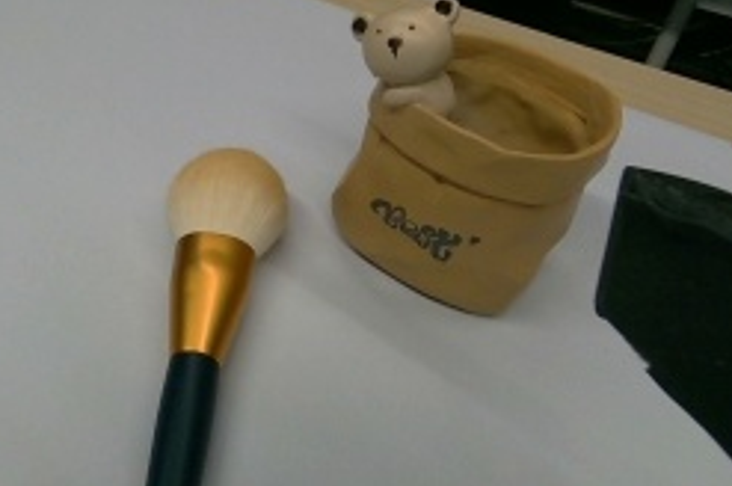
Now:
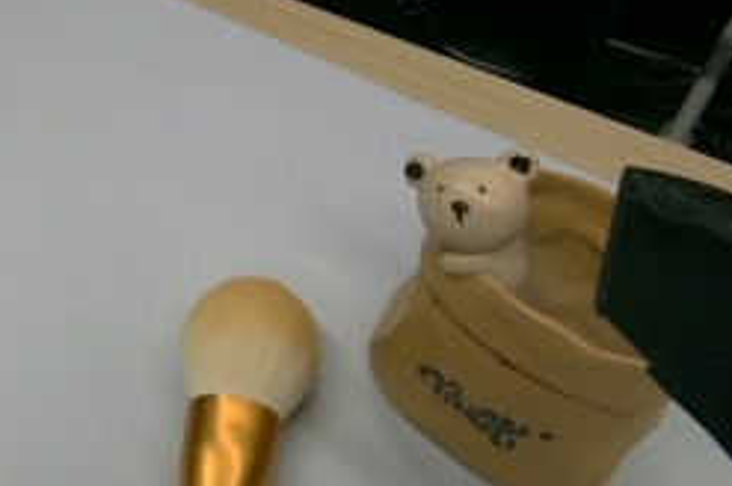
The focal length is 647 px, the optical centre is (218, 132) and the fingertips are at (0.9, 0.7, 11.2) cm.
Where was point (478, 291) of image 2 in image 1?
[414, 118]
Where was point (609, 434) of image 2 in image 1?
[527, 229]
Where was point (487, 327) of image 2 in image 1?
[423, 149]
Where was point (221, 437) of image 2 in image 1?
[203, 261]
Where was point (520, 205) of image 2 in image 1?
[443, 40]
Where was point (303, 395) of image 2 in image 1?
[274, 239]
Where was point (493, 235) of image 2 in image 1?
[422, 65]
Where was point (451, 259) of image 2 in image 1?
[391, 93]
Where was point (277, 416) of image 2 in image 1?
[251, 249]
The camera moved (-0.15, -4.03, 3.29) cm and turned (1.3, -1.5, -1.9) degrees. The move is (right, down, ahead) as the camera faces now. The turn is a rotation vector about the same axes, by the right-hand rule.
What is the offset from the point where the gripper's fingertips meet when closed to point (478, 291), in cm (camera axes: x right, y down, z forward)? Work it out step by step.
In image 1: (414, 118)
Lens distortion: small
With the camera's turn undone = (414, 118) rotated by (-1.3, 1.5, 1.9) degrees = (433, 139)
Parallax in y = 139 - 291 = -152 px
Pixels from centre = 139 - 132 = 7 px
Depth = (focal length * move down - pixels from centre * move ahead) / parallax = (647 * (-4.03) - 7 * 3.29) / (-152) = (-2607.41 - 23.03) / (-152) = -2630.44 / (-152) = 17.3 cm
Right of the camera = (x - centre x) * depth / focal length = (478 - 218) * 17.3 / 647 = 7.0 cm
Down from the camera = (y - centre y) * depth / focal length = (291 - 132) * 17.3 / 647 = 4.3 cm
Offset = (right, down, depth) - fingertips = (7.0, 4.3, 17.3) - (0.9, 0.7, 11.2) = (6.1, 3.6, 6.1) cm
If I closed now, would that point be between the fingertips? no
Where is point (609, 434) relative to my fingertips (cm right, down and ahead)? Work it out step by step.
In image 1: (527, 229)
Lens distortion: small
With the camera's turn undone = (527, 229) rotated by (-1.3, 1.5, 1.9) degrees = (546, 256)
Parallax in y = 256 - 434 = -178 px
Pixels from centre = 256 - 132 = 124 px
Depth = (focal length * move down - pixels from centre * move ahead) / parallax = (647 * (-4.03) - 124 * 3.29) / (-178) = (-2607.41 - 407.96) / (-178) = -3015.37 / (-178) = 16.9 cm
Right of the camera = (x - centre x) * depth / focal length = (609 - 218) * 16.9 / 647 = 10.2 cm
Down from the camera = (y - centre y) * depth / focal length = (434 - 132) * 16.9 / 647 = 7.9 cm
Offset = (right, down, depth) - fingertips = (10.2, 7.9, 16.9) - (0.9, 0.7, 11.2) = (9.3, 7.2, 5.7) cm
If I closed now, would that point be between the fingertips? no
